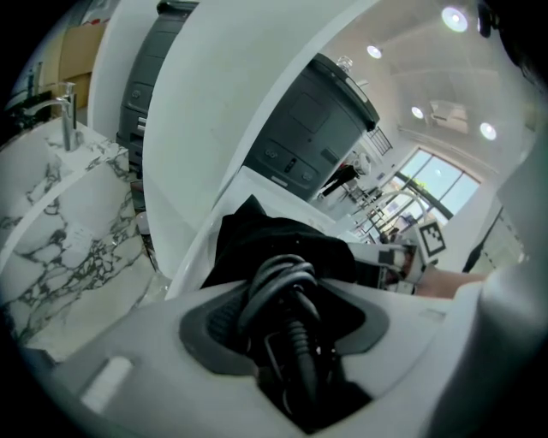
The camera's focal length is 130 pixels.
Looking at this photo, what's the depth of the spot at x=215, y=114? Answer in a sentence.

The spot at x=215, y=114 is at a depth of 6.8 in.

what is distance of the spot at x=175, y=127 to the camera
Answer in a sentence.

From where the picture was taken, the spot at x=175, y=127 is about 7.0 in away.

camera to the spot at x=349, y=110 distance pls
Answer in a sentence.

The spot at x=349, y=110 lies at roughly 18.4 in from the camera.

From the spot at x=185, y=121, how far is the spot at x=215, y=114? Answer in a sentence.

The 3D distance between the spot at x=185, y=121 and the spot at x=215, y=114 comes to 2.5 in.

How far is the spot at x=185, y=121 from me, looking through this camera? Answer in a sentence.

In camera coordinates, the spot at x=185, y=121 has a depth of 6.8 in.

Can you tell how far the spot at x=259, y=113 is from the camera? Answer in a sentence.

The spot at x=259, y=113 sits 7.7 in from the camera.

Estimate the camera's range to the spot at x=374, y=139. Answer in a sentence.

The spot at x=374, y=139 has a depth from the camera of 174.2 in.

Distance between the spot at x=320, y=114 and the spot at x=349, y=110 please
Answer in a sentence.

From the spot at x=320, y=114 to the spot at x=349, y=110 it is 6.1 in.

